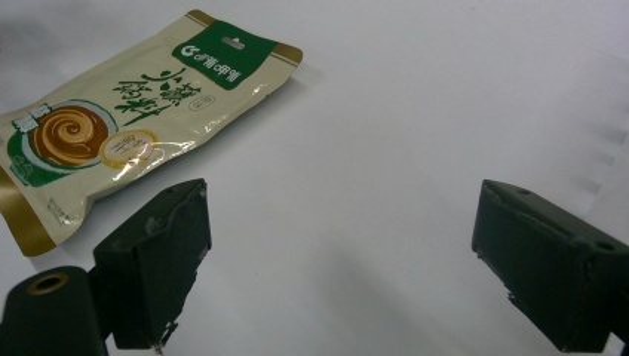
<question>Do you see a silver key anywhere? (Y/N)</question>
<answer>N</answer>
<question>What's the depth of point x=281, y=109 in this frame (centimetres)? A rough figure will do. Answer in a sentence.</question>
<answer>Looking through the camera, point x=281, y=109 is about 21 cm away.</answer>
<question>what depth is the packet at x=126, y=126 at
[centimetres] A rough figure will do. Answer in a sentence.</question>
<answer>The packet at x=126, y=126 lies at roughly 18 cm from the camera.</answer>
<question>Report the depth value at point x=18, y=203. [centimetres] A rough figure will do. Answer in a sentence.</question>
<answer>The estimated depth of point x=18, y=203 from the camera is 16 cm.</answer>
